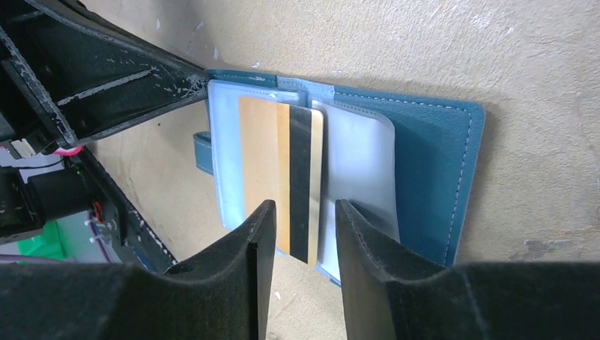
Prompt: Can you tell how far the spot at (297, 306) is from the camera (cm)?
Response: Approximately 22 cm.

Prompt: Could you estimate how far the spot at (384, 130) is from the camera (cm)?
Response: Its depth is about 12 cm.

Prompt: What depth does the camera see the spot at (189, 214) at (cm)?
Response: It's about 29 cm away.

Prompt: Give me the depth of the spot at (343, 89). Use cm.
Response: Its depth is about 14 cm.

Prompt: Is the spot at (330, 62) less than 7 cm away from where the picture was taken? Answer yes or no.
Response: No.

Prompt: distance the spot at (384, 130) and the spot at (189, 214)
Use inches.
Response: Somewhere around 9 in.

